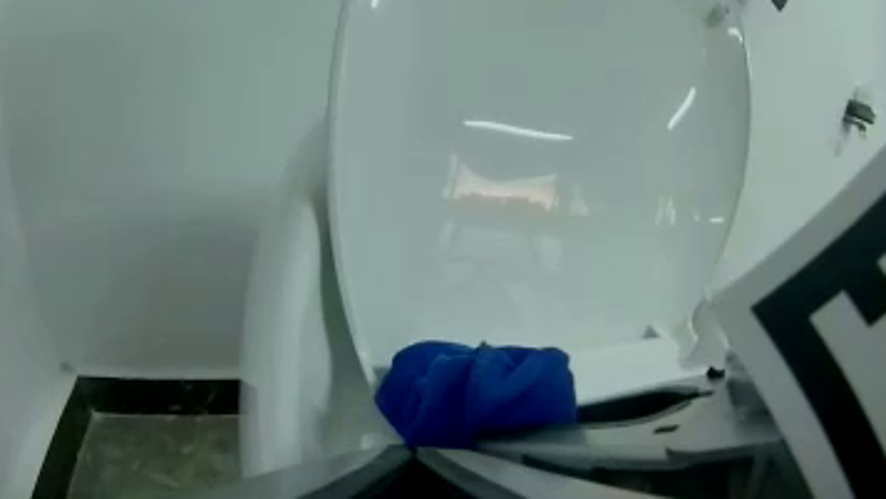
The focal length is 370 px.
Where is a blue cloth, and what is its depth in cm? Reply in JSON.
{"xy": [475, 386], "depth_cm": 14.5}
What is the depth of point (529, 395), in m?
0.144
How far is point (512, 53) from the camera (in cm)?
19.2
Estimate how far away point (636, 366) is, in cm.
26.9
